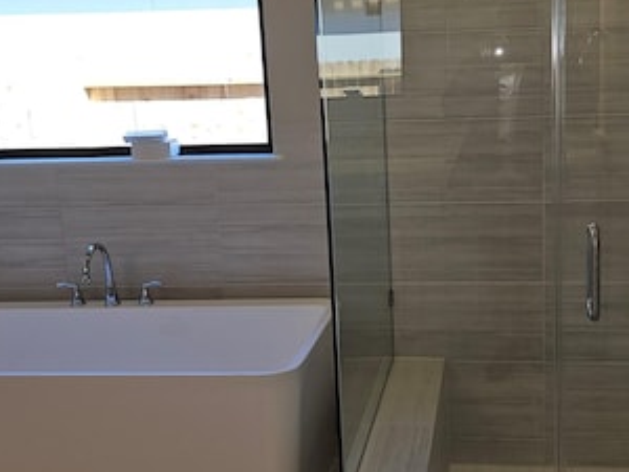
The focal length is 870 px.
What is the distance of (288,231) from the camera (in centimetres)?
322

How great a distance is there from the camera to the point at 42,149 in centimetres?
353

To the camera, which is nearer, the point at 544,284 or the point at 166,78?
the point at 544,284

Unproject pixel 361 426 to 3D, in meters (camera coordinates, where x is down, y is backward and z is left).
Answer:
(0.55, -2.51, -0.14)

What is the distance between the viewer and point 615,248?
271 cm

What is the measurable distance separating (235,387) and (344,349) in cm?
35

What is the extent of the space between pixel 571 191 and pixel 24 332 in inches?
80.9

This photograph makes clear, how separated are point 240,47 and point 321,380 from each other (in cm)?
131

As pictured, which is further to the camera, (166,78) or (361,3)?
(166,78)

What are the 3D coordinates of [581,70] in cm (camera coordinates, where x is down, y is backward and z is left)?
(-51, -262, -82)

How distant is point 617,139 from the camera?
8.64ft

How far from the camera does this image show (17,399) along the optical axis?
8.46 ft

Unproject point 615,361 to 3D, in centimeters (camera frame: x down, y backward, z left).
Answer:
(41, -274, -97)

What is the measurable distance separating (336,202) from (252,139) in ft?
3.83

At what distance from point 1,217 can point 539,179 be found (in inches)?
79.8

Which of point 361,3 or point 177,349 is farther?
point 177,349

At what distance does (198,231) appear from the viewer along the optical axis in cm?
330

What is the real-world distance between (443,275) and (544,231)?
0.38m

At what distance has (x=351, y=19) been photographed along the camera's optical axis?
94.3 inches

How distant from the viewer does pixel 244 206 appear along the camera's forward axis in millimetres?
3237

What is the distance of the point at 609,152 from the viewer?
2.64 meters
